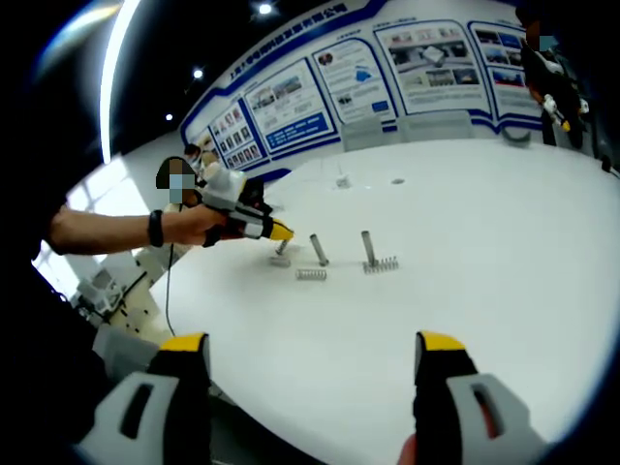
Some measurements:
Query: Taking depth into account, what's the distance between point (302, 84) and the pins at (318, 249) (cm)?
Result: 243.2 centimetres
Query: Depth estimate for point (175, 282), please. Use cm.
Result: 50.7 centimetres
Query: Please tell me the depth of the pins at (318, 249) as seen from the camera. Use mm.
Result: 325 millimetres
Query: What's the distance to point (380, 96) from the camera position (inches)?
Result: 64.2 inches
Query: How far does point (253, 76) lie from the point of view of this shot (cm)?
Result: 202.7 centimetres
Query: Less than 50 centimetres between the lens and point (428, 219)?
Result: yes
